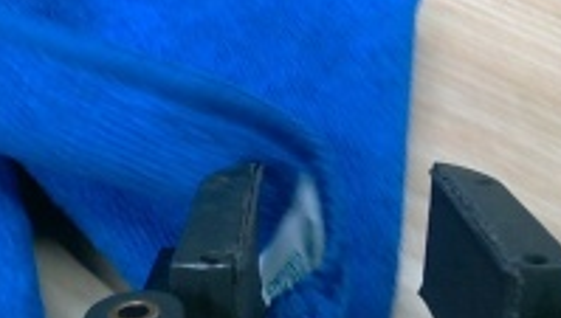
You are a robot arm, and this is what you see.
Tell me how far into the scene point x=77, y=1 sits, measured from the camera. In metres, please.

Seen from the camera, point x=77, y=1 lies at a depth of 0.154 metres.

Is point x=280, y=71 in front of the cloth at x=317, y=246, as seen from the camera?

nope

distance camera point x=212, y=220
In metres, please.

From where the picture was taken, point x=212, y=220 is about 0.081 metres away.

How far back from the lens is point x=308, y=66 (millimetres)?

Point x=308, y=66 lies at roughly 136 millimetres from the camera.

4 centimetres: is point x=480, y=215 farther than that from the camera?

yep

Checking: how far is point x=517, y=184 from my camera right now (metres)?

In this image, the depth of point x=517, y=184 is roughly 0.142 metres.

